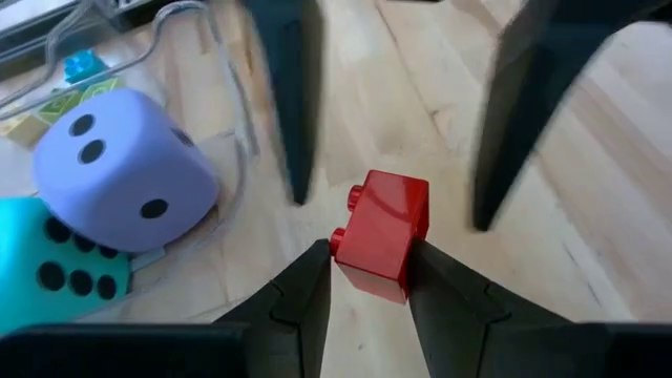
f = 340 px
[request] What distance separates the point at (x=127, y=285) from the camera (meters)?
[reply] Roughly 0.248 m
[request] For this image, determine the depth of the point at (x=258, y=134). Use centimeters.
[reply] Roughly 28.7 cm
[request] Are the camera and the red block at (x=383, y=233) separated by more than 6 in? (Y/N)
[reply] N
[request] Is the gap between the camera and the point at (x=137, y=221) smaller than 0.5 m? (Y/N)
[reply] Y
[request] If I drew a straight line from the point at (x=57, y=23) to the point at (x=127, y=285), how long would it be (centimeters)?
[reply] Roughly 38.5 cm
